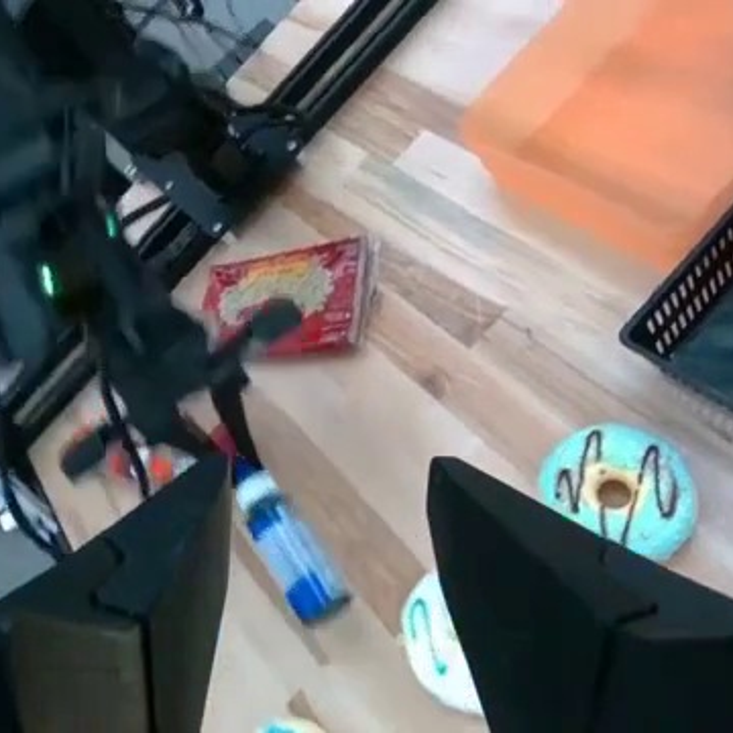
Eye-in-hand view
**Check whether the width of the blue-capped bottle near (x=290, y=548) is under 5.1 cm.**
yes

**need distance the red snack packet near (x=316, y=275) to the blue-capped bottle near (x=290, y=548)
I need it in centimeters. Tell me briefly.**
It's about 23.9 cm.

**Need depth of the blue-capped bottle near (x=290, y=548) from the camera. I need it in centimeters. Tell me briefly.**
About 44.3 cm from the camera.

**How long is the blue-capped bottle near (x=290, y=548) in reality in centimeters? Tell me briefly.**
It's about 11.5 cm long.

